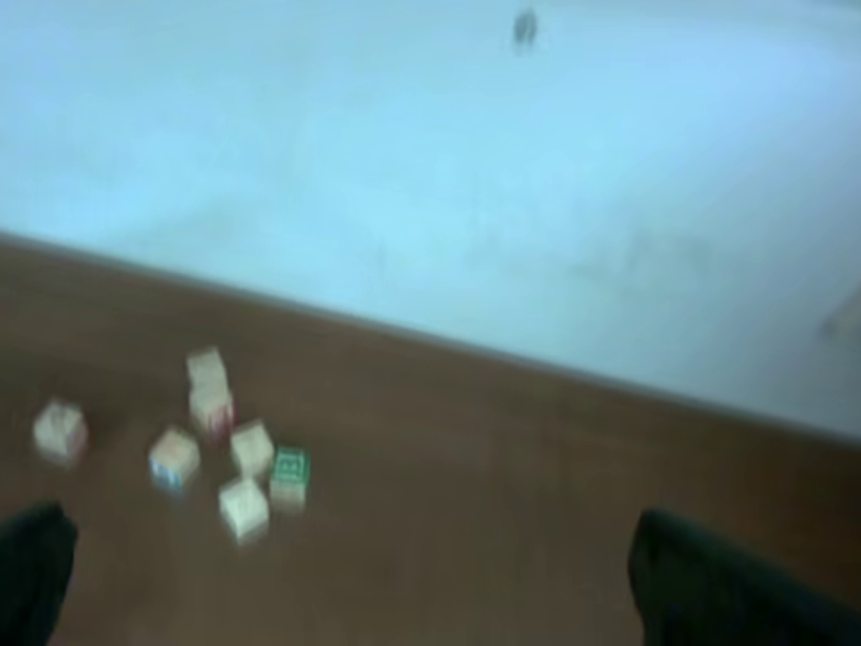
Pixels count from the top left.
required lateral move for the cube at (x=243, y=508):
left
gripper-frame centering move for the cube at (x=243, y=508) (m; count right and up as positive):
-0.087, -0.262
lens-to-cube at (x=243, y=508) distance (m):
0.470
